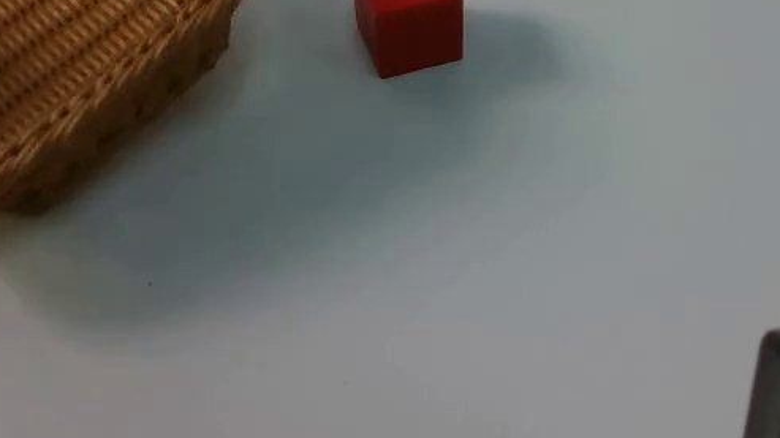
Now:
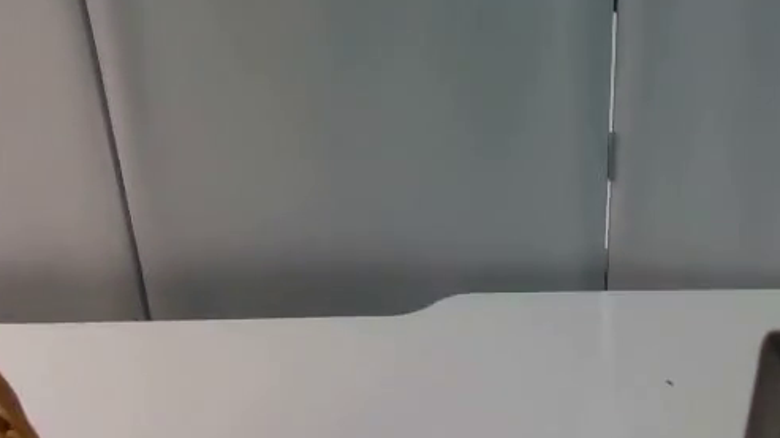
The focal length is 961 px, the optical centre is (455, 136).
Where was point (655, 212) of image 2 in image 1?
out of view
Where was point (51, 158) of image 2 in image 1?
out of view
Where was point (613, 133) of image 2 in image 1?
out of view
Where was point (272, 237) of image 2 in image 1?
out of view
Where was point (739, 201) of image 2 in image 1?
out of view
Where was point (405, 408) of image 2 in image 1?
out of view
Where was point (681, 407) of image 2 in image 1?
out of view
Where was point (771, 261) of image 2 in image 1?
out of view
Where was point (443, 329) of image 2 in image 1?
out of view
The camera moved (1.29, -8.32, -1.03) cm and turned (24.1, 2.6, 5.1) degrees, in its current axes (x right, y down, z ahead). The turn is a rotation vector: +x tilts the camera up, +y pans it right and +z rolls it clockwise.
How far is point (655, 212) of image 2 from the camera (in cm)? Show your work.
In image 1: out of view, so can't triangulate
Depth ≈ 80.2 cm
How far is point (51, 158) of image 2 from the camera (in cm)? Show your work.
In image 1: out of view, so can't triangulate
Depth ≈ 80.2 cm
